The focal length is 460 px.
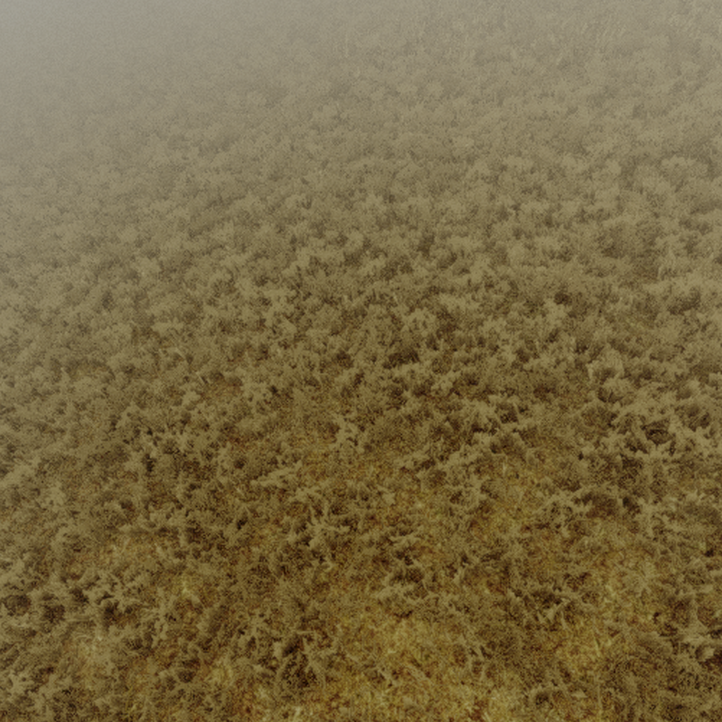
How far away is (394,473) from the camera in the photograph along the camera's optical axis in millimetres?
6596

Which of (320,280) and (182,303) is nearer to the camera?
(320,280)

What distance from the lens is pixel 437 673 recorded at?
15.9ft

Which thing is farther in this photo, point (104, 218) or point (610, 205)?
point (104, 218)

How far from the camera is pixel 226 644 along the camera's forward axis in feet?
17.4

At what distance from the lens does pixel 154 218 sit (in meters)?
12.1

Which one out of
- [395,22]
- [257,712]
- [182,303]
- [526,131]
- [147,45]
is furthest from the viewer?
[147,45]

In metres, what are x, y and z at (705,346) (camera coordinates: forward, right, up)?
(6.90, 4.85, 0.16)

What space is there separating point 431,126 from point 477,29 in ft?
20.3

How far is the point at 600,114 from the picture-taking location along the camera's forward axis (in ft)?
38.7

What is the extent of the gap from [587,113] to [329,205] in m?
6.65

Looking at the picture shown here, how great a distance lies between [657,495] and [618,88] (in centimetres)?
1187

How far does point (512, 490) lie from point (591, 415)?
6.21 feet

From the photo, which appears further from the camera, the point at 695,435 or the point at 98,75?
the point at 98,75

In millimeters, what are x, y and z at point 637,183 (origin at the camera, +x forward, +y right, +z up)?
(9879, 5465, 3464)

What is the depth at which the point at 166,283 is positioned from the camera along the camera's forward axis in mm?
10171

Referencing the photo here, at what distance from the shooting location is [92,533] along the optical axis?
6.26m

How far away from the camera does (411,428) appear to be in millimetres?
7072

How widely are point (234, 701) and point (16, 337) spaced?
29.9ft

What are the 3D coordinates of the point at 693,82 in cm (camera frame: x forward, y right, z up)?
(1233, 801, 666)

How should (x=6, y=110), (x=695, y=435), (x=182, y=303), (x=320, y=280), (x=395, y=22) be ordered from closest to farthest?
(x=695, y=435), (x=320, y=280), (x=182, y=303), (x=395, y=22), (x=6, y=110)

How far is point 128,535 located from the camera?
635cm
